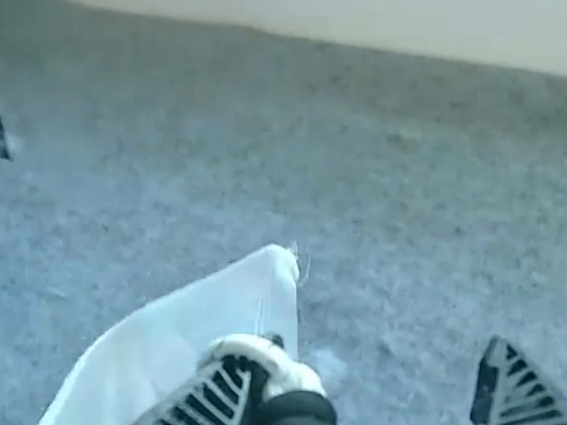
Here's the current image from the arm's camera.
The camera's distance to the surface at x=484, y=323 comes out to 30.7 centimetres.
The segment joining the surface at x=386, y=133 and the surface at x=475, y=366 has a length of 20.5 centimetres.
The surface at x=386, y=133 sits 43.6 centimetres from the camera.
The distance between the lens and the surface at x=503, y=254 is 34.0 centimetres.
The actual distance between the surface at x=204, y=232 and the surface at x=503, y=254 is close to 19.0 centimetres.
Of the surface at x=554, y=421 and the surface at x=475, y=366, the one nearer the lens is the surface at x=554, y=421.
